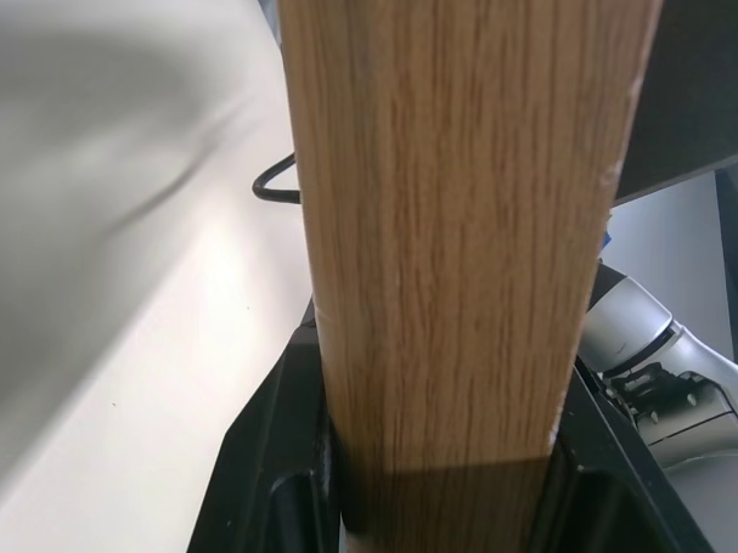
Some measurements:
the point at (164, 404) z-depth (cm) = 23
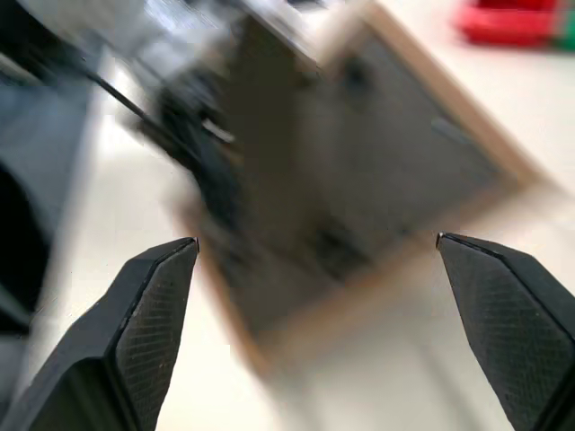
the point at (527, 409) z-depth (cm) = 7
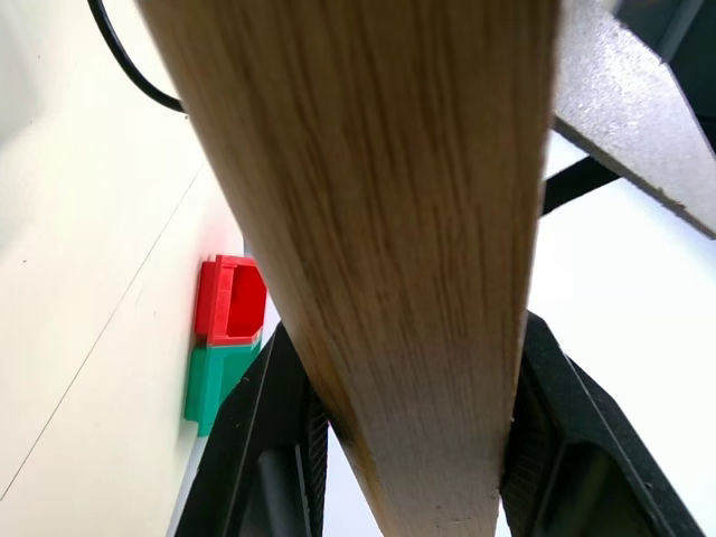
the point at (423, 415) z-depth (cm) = 6
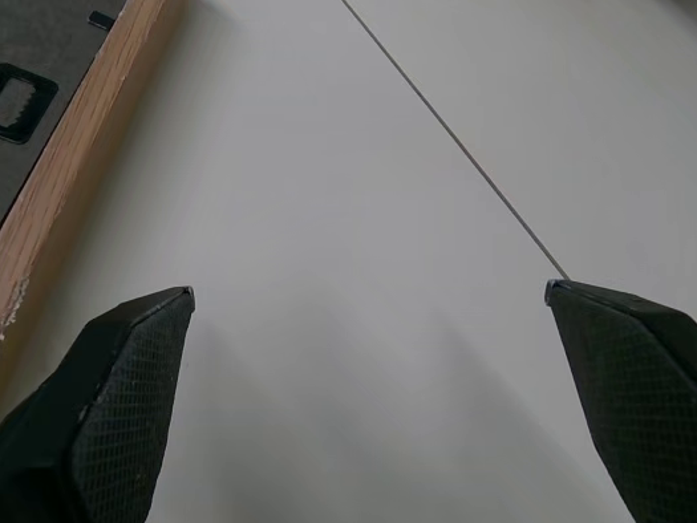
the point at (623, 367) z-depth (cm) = 8
